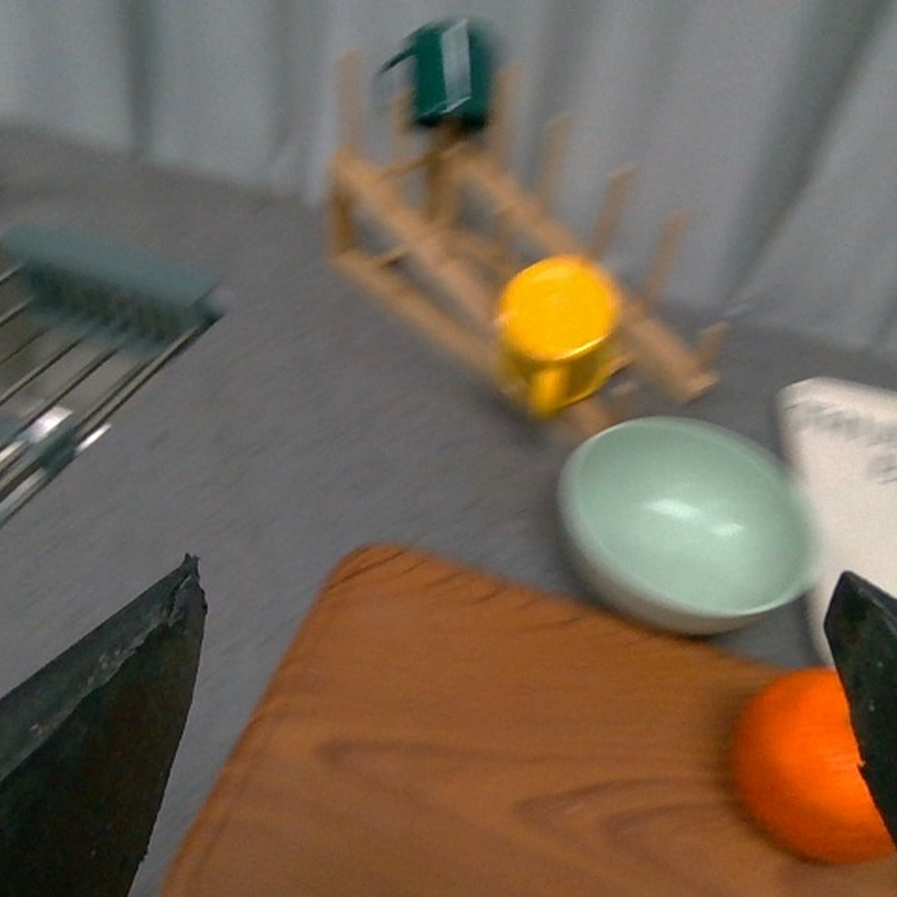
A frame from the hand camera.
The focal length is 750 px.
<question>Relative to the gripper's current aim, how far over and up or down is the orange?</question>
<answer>right: 13.5 cm, down: 20.4 cm</answer>
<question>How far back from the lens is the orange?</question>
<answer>29.7 cm</answer>
